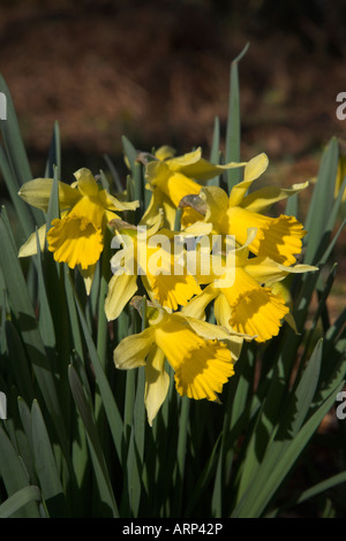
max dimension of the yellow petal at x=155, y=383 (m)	0.05
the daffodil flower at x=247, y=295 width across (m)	0.08
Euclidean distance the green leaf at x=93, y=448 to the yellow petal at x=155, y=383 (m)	0.05
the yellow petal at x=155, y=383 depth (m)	0.55
